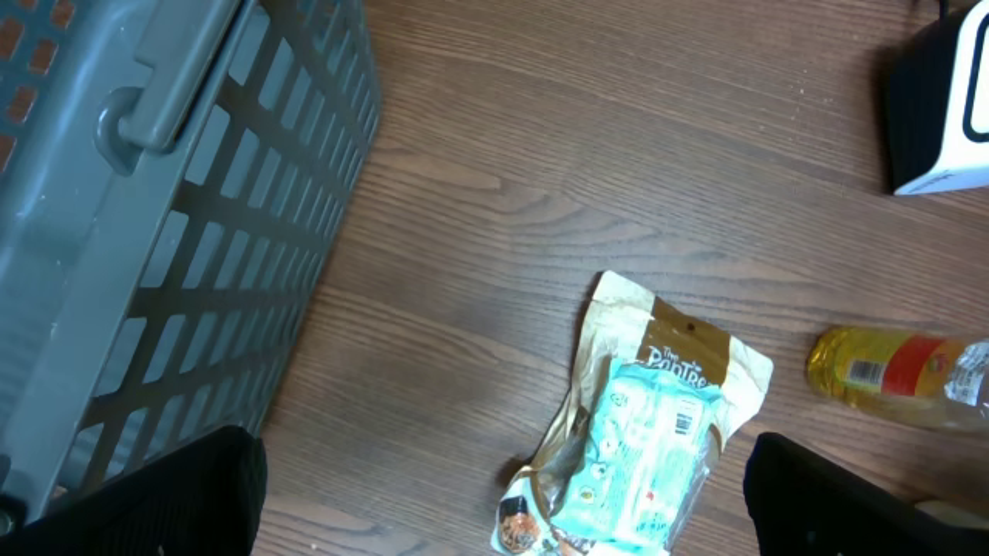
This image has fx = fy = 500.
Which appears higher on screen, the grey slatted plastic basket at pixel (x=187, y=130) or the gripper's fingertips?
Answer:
the grey slatted plastic basket at pixel (x=187, y=130)
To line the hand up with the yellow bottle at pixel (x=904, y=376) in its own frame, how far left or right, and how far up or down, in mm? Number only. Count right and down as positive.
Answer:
[256, 119]
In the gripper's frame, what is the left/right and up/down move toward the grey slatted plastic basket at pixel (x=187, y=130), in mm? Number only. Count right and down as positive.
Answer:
[-86, -48]
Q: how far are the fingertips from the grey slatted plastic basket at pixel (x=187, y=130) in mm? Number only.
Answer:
123
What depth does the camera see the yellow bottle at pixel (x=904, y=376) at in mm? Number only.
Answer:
311
